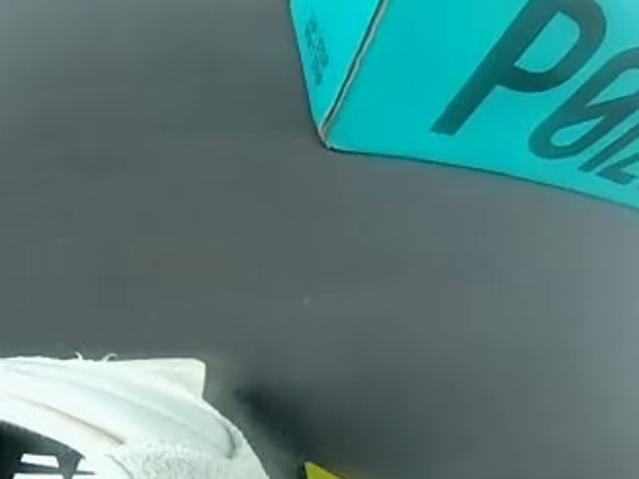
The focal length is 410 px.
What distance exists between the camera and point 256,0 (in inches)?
9.90

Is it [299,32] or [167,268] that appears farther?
[299,32]

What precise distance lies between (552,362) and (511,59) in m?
0.159

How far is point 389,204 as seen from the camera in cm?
20.6

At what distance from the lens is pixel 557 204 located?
0.250 metres

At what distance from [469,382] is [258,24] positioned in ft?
0.788

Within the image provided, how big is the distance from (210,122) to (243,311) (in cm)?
9.8

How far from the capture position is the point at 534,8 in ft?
0.409

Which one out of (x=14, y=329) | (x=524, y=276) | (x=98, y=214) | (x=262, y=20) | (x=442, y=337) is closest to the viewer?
(x=14, y=329)

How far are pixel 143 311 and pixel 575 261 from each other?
0.255 m

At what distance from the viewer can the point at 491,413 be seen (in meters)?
0.177

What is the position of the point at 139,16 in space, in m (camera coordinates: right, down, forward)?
(-0.109, -0.150, 0.222)

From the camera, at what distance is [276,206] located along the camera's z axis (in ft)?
0.618

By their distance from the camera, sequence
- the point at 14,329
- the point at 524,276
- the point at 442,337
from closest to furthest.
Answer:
the point at 14,329
the point at 442,337
the point at 524,276

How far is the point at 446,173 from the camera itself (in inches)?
8.92

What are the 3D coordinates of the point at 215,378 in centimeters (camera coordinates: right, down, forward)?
(-4.0, 5.4, 15.1)

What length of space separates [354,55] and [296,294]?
102 millimetres

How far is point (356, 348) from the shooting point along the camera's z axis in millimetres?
171

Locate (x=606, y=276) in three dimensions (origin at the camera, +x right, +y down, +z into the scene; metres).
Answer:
(0.206, 0.016, 0.243)

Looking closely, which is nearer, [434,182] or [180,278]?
[180,278]

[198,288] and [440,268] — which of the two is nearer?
[198,288]

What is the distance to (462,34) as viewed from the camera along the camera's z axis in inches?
5.55

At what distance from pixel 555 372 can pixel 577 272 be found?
7.2cm
